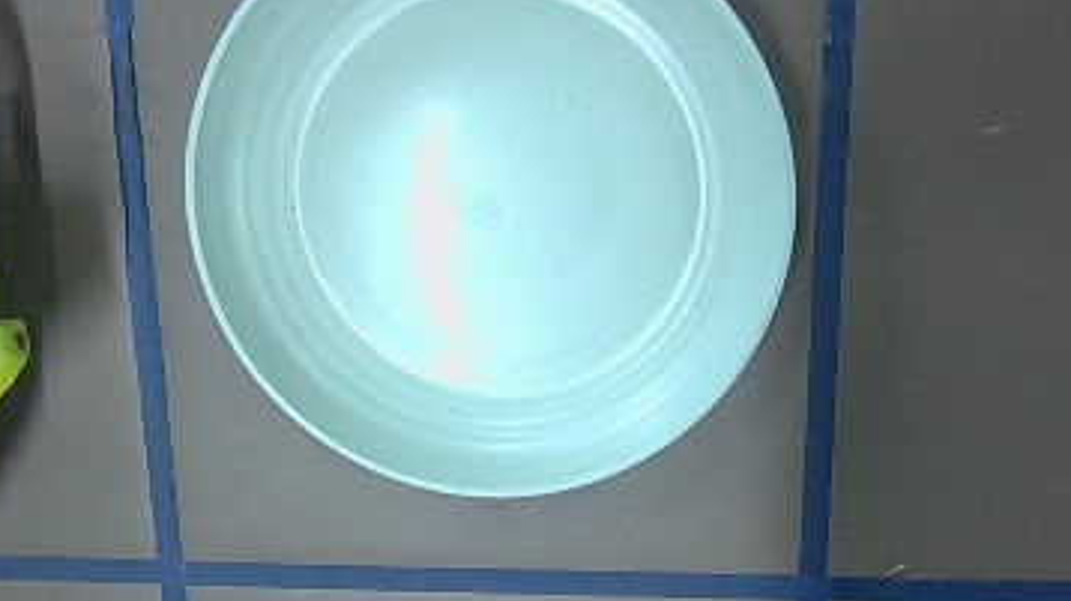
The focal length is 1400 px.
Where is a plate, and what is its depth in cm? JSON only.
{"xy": [495, 180], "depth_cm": 46.8}
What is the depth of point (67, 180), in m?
0.488
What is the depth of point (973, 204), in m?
0.461
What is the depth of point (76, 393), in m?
0.511
